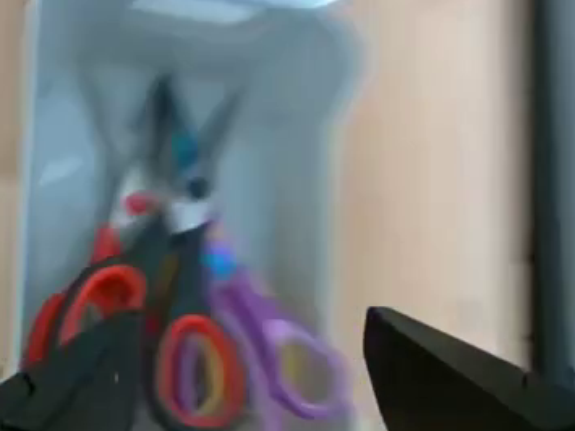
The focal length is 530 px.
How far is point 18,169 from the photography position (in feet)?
0.773

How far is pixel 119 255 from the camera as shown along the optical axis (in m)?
0.203

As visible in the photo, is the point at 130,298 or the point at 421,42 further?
the point at 421,42

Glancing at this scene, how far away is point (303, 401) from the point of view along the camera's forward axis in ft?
0.697

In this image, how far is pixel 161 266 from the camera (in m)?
0.205

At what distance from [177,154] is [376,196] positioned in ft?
0.428

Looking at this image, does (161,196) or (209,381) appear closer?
(209,381)

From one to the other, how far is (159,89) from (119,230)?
0.089 m

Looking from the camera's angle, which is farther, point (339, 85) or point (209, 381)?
point (339, 85)

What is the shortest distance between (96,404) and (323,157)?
0.666 ft

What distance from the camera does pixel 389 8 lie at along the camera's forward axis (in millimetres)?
352

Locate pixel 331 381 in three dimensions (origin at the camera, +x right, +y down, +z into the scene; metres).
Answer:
(0.017, 0.069, 0.223)

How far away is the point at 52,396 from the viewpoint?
0.063 metres

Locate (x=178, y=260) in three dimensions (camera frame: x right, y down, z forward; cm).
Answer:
(-4.5, 1.8, 21.0)

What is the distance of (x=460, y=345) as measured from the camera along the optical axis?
9.0 cm

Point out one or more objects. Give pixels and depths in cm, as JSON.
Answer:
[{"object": "grey bin", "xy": [44, 136], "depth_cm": 24.0}]

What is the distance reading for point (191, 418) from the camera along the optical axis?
0.177 m

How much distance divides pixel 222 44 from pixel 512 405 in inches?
8.03
